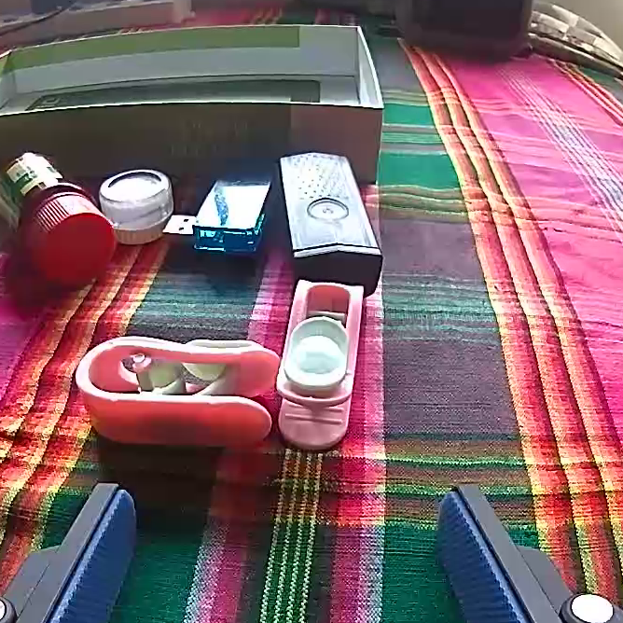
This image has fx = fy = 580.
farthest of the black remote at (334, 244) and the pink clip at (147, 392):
the black remote
